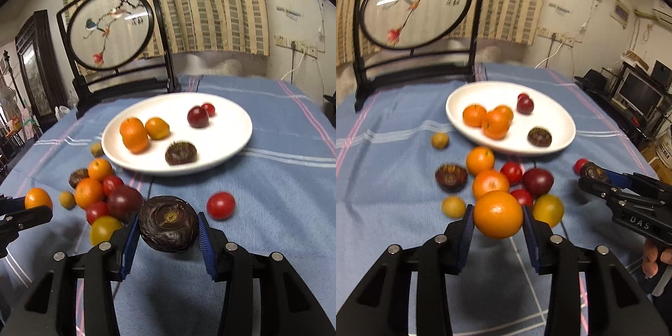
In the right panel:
- Please tell me the depth of point 368,114 as seen from the camera. (in cm) Format: JSON
- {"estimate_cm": 25.7}
- By how much does the camera's distance to the white plate @ 556,121 exceed its distance to the yellow tomato @ 549,210? (in cm) Format: JSON
- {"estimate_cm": 16.4}
- Point 491,278 vs the dark plum @ 538,181, which is nearer the lens? Format: JSON
- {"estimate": "point 491,278"}
- How far is the orange tangerine @ 498,214 from me, looking through this camera? (in cm) Format: JSON
- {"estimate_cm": 10.0}
- depth check: point 534,211 vs point 583,198, which is farther
Format: JSON
- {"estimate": "point 583,198"}
